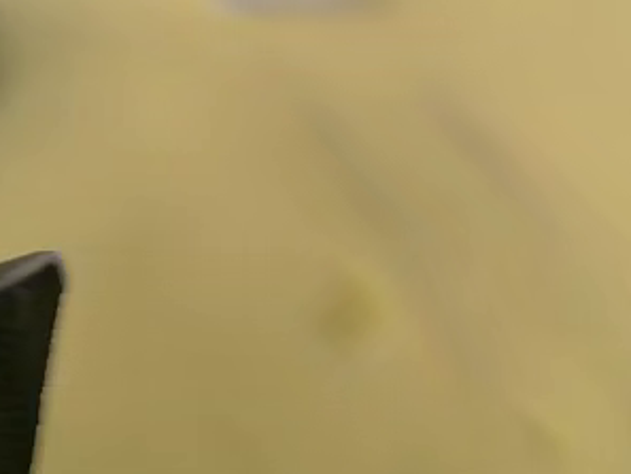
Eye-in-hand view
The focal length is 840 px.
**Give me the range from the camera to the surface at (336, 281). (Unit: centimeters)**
15.9 centimeters

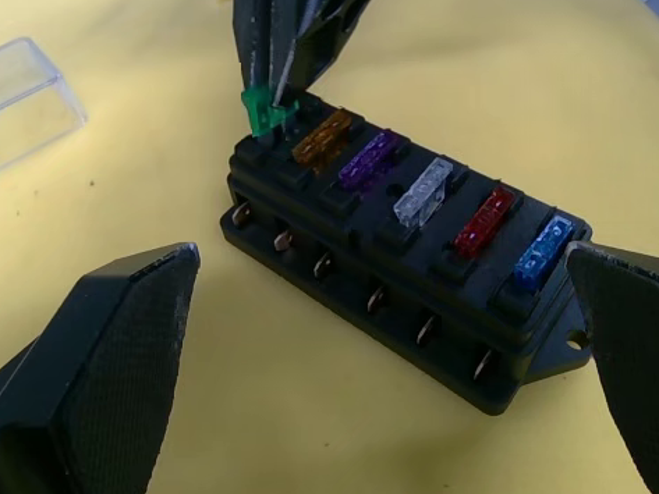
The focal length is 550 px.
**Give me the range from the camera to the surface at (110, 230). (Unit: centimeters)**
17.6 centimeters

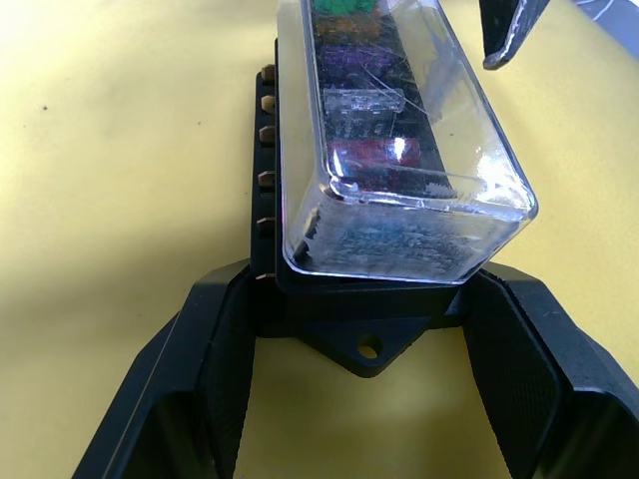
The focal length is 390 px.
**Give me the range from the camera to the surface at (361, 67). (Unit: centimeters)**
8.9 centimeters

